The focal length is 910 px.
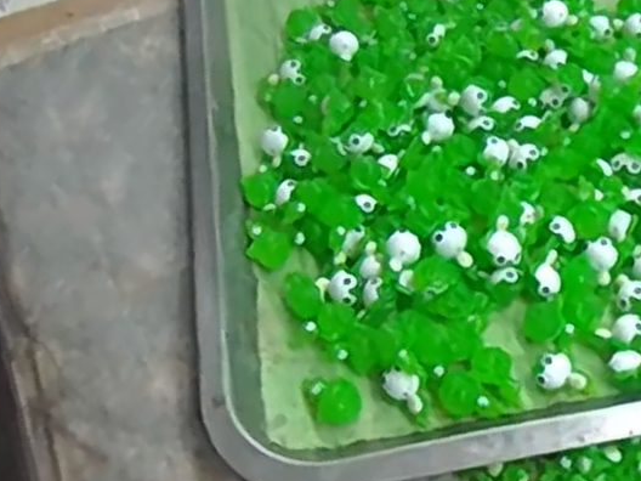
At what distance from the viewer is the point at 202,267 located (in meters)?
0.404

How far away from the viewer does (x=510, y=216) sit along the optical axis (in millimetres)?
384

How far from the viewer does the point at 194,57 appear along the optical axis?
461 millimetres

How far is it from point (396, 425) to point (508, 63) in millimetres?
184

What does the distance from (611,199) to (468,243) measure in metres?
0.067

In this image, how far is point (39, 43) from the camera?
1.632 ft

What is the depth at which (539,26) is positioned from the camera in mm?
439

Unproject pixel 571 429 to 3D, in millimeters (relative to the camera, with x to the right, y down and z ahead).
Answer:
(93, 69, 341)

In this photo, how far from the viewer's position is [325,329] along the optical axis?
0.381 metres

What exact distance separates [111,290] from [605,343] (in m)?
0.213

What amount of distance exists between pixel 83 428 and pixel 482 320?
0.168 metres

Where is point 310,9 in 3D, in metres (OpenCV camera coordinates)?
(-0.005, -0.123, 0.474)

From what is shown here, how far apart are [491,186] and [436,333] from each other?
7.9cm

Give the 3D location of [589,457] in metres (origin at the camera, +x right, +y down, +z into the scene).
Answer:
(0.100, 0.080, 0.342)

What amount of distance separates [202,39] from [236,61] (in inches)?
0.84

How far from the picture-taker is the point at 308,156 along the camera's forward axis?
0.417 meters

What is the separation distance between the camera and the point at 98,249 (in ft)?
1.384

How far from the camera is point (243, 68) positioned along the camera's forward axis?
1.525 ft
